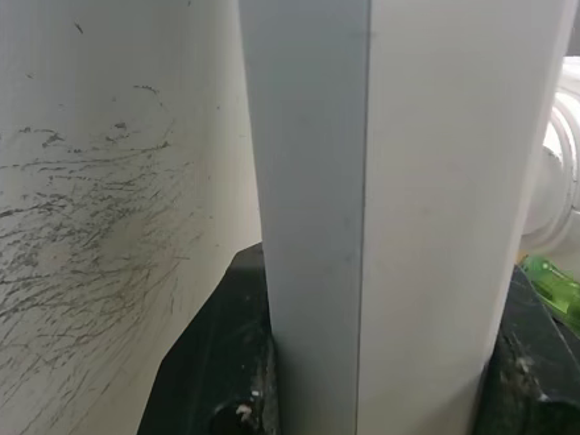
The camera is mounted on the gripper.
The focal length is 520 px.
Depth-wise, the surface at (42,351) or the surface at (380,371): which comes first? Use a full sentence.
Depth-wise, of the surface at (42,351) and the surface at (380,371), the nearer is the surface at (380,371).
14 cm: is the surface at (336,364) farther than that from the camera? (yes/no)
No
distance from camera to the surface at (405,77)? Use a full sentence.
The distance between the camera and the surface at (405,77) comes out to 5.0 cm.
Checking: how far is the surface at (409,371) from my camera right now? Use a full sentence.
The distance from the camera to the surface at (409,371) is 6.2 cm.
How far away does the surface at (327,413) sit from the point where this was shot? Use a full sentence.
The camera sees the surface at (327,413) at a depth of 6.7 cm.
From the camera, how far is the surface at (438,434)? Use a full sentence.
Seen from the camera, the surface at (438,434) lies at a depth of 6.9 cm.
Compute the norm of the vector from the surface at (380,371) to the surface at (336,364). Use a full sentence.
distance from the surface at (380,371) to the surface at (336,364) is roughly 0.5 cm
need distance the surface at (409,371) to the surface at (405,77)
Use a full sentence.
The 3D distance between the surface at (409,371) and the surface at (405,77) comes to 3.5 cm.
